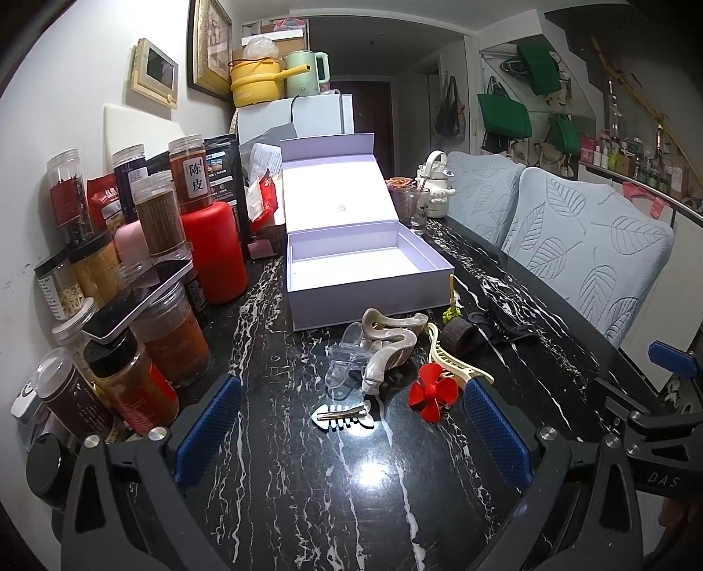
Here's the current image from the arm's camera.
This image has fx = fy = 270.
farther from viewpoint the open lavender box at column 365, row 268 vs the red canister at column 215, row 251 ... the open lavender box
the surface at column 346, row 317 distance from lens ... 34.5 centimetres
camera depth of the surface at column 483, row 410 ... 8.9 centimetres
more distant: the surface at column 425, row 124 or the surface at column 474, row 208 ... the surface at column 425, row 124
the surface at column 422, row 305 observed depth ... 36.1 centimetres
